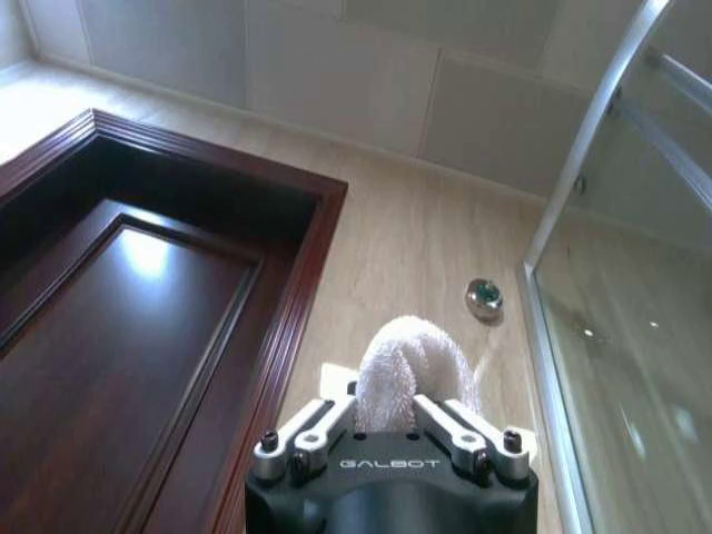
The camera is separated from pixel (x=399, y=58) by 114.5cm.
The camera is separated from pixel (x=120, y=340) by 82.5cm.
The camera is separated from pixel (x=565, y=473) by 63.4cm.
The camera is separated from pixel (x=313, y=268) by 89.0cm.
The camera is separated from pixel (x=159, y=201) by 112.3cm.
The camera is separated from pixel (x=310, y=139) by 129.6cm.
